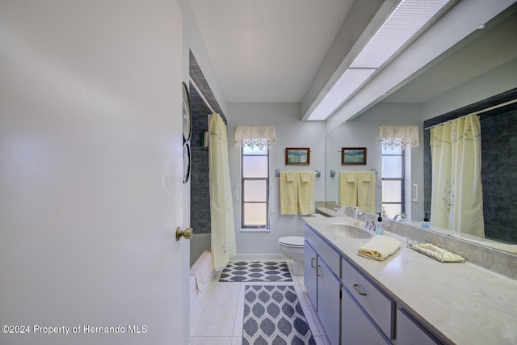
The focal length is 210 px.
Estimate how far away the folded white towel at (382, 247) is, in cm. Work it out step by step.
Opposite edges: (357, 253), (401, 243)
True size ~ 25.4 cm
Apparent size = sqrt((401 - 357)**2 + (253 - 243)**2) = 45 px
Depth = focal length * true size / apparent size = 210 * 25.4 / 45 = 118.5 cm
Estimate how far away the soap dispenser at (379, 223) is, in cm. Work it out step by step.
Opposite edges: (379, 212), (379, 234)
True size ~ 17.8 cm
Apparent size = 234 - 212 = 22 px
Depth = focal length * true size / apparent size = 210 * 17.8 / 22 = 169.9 cm
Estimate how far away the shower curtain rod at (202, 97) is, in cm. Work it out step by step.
Opposite edges: (189, 77), (214, 113)
True size ~ 43.1 cm
Apparent size = sqrt((214 - 189)**2 + (113 - 77)**2) = 44 px
Depth = focal length * true size / apparent size = 210 * 43.1 / 44 = 205.7 cm
